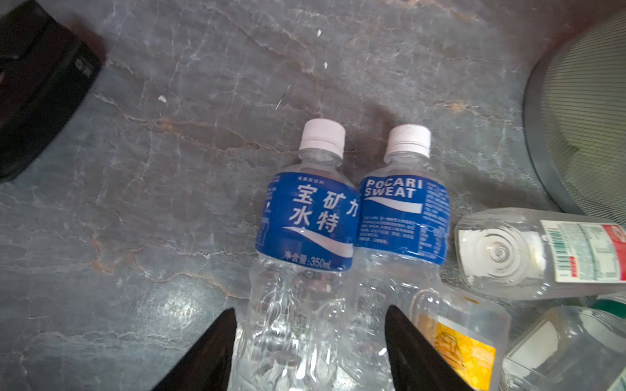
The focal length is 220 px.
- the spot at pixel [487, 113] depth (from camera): 23.5 cm
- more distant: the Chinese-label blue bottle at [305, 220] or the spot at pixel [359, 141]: the spot at pixel [359, 141]
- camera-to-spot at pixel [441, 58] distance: 22.9 cm
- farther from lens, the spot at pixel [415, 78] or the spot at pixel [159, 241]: the spot at pixel [415, 78]
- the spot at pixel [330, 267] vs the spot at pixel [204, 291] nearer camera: the spot at pixel [330, 267]
